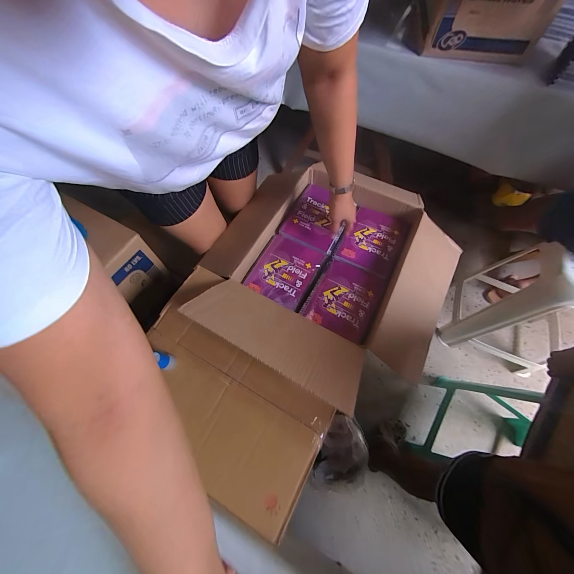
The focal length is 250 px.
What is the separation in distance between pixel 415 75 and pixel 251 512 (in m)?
1.476

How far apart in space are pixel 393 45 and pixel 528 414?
5.504 ft

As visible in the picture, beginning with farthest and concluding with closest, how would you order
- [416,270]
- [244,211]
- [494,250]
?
[494,250] → [244,211] → [416,270]

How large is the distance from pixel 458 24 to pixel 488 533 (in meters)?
1.293

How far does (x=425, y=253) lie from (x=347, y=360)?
1.380 feet

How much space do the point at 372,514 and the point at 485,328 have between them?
0.875 metres

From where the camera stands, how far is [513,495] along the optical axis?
1.379 ft

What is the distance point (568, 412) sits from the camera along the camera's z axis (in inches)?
20.46

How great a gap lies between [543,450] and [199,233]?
0.897 m

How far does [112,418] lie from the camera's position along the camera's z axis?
0.202 m

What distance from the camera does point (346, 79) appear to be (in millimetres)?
384

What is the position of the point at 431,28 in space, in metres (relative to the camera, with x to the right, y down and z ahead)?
(0.457, -0.818, 0.787)

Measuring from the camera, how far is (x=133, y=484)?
0.206 m

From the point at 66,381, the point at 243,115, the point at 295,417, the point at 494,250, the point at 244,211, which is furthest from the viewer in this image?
the point at 494,250

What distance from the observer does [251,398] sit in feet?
1.535

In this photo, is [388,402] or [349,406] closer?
[349,406]

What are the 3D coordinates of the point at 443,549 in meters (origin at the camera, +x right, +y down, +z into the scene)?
(0.589, 0.985, 0.933)

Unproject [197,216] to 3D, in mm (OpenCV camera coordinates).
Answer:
(-229, -180, 636)

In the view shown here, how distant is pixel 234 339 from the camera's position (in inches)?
16.22

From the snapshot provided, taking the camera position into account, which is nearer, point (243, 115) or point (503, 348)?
point (243, 115)

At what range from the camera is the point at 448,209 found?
1741mm

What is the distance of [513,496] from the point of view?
16.53 inches

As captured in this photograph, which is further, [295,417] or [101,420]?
[295,417]
